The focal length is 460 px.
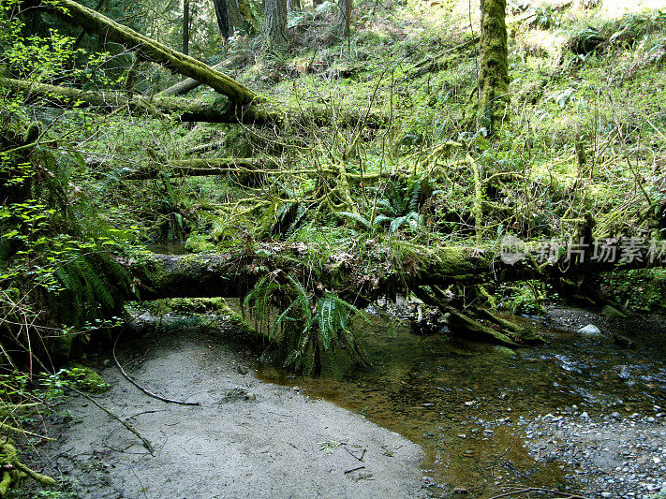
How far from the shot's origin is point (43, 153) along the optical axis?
4.62m

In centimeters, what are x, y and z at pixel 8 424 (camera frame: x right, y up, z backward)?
(-213, -115, -304)

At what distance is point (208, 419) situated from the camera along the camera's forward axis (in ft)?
13.1

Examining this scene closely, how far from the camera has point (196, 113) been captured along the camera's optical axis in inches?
368

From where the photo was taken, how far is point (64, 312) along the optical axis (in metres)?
4.68

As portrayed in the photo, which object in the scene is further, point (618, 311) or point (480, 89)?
point (480, 89)

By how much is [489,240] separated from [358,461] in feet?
13.5

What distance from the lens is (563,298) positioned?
26.6ft

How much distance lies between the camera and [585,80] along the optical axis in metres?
10.6

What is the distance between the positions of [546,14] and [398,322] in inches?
427

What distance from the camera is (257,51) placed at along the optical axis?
51.2 feet

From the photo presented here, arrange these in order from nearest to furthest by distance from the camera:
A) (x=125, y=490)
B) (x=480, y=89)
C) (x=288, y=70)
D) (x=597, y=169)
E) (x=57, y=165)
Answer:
(x=125, y=490), (x=57, y=165), (x=597, y=169), (x=480, y=89), (x=288, y=70)

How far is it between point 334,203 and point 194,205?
3075 millimetres

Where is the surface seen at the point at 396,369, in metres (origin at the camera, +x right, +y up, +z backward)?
(0.76, -1.43, -5.48)

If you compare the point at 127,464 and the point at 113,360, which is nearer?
the point at 127,464

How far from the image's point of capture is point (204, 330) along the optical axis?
20.2ft

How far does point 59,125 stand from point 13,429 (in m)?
3.87

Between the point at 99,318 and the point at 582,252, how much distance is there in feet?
19.3

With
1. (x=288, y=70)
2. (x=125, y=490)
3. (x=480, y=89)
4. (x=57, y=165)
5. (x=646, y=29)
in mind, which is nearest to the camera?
(x=125, y=490)

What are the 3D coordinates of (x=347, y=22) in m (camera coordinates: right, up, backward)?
(0.51, 7.65, -15.49)

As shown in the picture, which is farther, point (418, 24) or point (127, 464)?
point (418, 24)

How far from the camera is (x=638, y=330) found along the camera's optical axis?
680cm

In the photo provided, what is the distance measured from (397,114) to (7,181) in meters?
7.24
